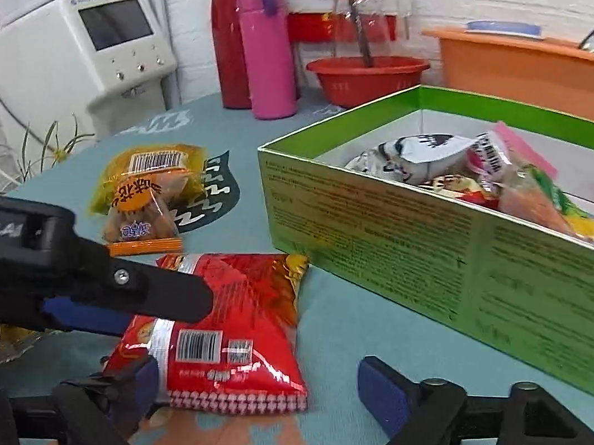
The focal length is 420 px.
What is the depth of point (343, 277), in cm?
23.4
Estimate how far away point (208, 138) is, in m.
0.516
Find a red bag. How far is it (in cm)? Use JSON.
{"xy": [234, 360], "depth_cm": 16.7}
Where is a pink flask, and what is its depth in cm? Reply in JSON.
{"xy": [262, 10], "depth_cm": 46.6}
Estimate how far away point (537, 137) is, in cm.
27.4
